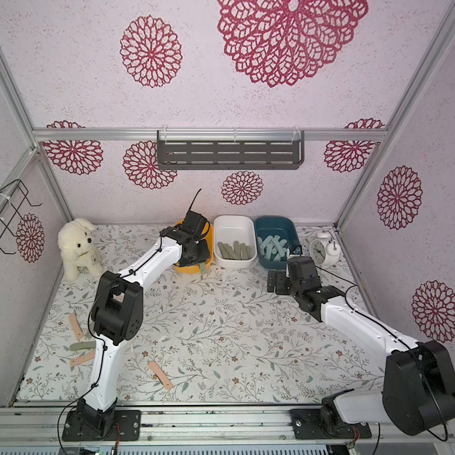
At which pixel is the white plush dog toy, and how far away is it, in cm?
(79, 255), 96.6 cm
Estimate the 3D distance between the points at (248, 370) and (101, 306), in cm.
51.2
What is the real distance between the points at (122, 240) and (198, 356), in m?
0.58
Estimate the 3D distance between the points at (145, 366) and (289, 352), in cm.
44.9
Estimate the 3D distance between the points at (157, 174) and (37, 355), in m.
0.74
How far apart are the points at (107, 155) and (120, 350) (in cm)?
72.4
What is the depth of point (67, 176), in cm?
108.3
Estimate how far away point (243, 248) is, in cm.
114.6
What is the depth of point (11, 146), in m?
0.87
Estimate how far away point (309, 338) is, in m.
0.92
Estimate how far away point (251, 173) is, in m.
1.09
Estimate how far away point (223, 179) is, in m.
1.12
